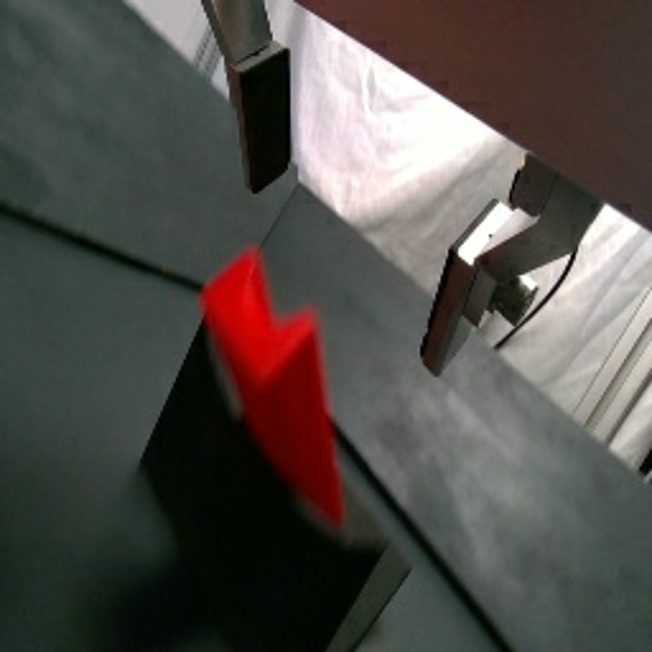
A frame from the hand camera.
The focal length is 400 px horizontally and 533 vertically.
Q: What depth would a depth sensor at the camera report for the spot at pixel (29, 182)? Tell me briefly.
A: Somewhere near 12.5 in.
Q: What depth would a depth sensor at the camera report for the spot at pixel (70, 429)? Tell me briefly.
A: Somewhere near 7.8 in.
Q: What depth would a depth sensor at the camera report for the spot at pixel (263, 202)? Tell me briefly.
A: Somewhere near 22.4 in.
